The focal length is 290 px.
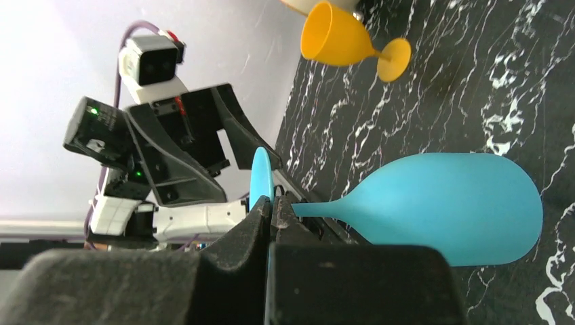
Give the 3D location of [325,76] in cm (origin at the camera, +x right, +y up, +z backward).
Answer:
(9.0, 21.6, -70.9)

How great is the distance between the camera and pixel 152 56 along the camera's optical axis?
0.912 ft

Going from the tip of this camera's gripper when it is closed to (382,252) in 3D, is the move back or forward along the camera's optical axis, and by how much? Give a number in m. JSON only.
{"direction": "back", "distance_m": 0.115}

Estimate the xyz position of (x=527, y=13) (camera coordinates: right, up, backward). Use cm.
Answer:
(27.7, 17.7, -33.7)

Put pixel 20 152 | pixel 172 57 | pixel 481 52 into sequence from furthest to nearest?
1. pixel 20 152
2. pixel 481 52
3. pixel 172 57

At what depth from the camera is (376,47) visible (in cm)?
55.8

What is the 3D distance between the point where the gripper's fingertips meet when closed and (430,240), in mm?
86

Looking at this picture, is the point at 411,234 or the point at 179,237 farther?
the point at 179,237

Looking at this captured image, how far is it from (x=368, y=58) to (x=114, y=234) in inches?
23.48

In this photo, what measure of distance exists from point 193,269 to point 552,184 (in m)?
0.385

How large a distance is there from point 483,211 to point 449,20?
38.4cm

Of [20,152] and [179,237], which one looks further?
[20,152]

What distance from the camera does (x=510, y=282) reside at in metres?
0.318

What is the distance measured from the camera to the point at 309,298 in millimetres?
30

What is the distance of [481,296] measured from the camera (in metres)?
0.342

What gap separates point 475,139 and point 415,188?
0.896 feet

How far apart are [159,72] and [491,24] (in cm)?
40.6

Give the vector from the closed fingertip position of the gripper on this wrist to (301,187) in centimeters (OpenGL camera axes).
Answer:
(4.2, -3.7, -59.5)

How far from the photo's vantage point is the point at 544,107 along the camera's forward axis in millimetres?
310

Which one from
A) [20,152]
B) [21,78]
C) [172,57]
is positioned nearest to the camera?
[172,57]

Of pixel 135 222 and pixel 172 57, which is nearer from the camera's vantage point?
pixel 172 57

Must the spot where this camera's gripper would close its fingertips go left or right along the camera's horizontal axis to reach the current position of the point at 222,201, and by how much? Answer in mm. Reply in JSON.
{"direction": "left", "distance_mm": 48}

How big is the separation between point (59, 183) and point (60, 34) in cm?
37.2

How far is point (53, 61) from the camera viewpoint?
0.661 m

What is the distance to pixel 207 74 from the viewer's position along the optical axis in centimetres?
78.8

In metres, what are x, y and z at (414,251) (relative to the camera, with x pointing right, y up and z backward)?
(0.015, -0.010, -0.034)

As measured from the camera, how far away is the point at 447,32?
42.5 centimetres
